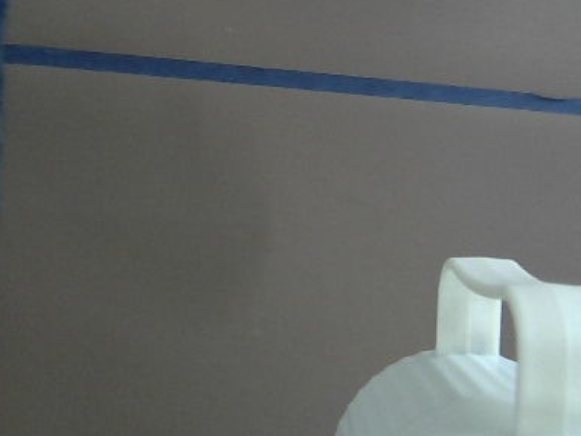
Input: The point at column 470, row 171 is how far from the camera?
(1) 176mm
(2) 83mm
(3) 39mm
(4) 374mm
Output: 4
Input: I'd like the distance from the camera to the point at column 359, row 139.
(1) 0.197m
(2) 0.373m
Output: 2
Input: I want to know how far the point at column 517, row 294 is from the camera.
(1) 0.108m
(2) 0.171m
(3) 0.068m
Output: 2
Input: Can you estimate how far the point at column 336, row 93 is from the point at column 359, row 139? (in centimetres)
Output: 2.7cm.
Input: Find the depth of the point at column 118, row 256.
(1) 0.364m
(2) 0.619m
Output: 1
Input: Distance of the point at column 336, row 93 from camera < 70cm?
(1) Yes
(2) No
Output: 1
